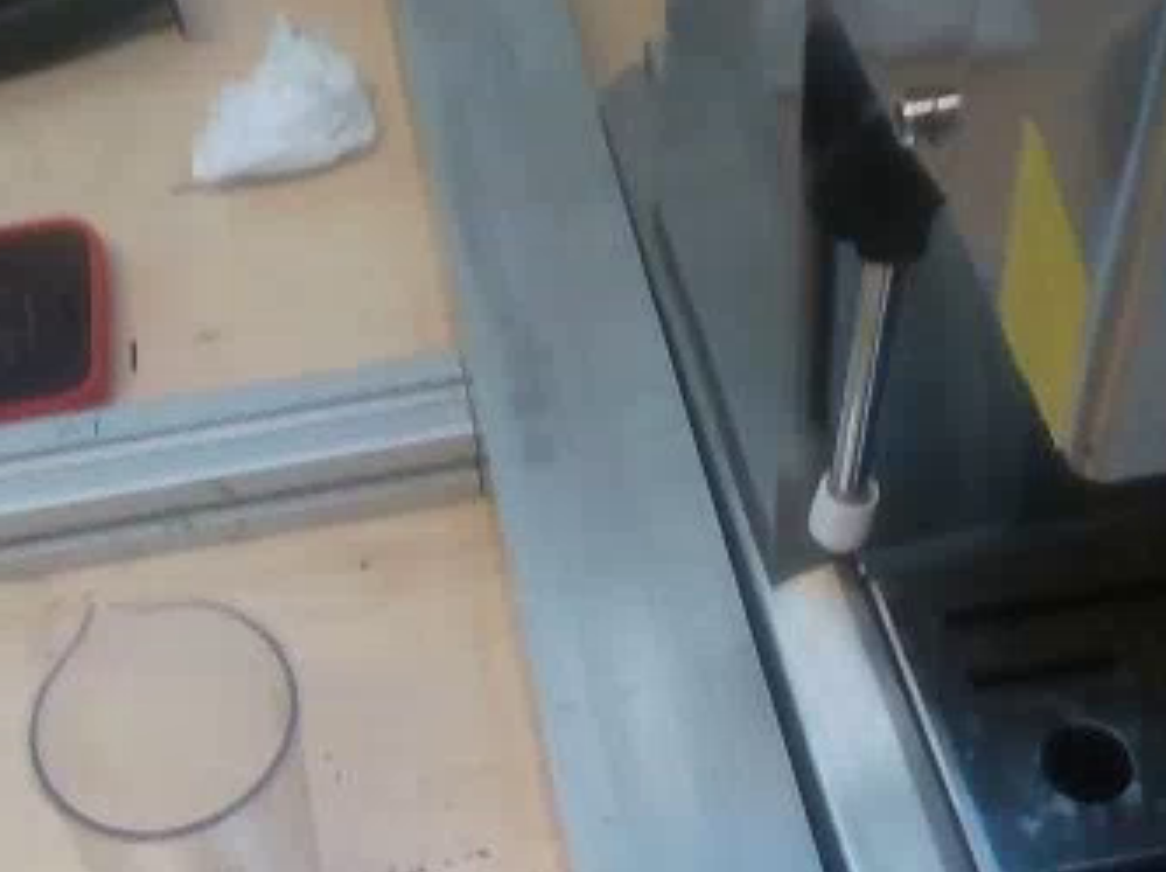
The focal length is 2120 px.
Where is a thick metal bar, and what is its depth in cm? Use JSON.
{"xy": [695, 866], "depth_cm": 44.2}
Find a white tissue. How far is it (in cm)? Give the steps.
Location: (299, 113)
Edges: (245, 181), (343, 57)
Size in pixels = √((343 − 245)² + (181 − 57)²) = 158 px
Real size ≈ 5.0 cm
Distance from the camera = focal length × real size / size in pixels = 2120 × 5.0 / 158 = 67.1 cm
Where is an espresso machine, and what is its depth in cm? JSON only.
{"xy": [1045, 131], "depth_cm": 27.9}
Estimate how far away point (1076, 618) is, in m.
0.469
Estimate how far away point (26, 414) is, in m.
0.587
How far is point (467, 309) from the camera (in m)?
0.556
